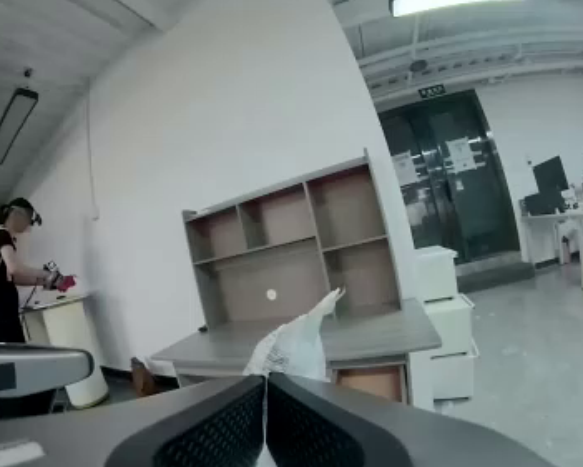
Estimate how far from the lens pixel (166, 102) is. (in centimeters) approx. 133.3 cm
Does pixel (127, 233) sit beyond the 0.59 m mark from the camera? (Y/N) Y
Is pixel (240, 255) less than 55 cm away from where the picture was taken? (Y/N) N
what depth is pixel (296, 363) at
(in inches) approx. 4.4 in
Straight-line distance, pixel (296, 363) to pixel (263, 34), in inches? approx. 59.6 in
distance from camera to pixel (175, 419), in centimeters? approx. 5.9 cm
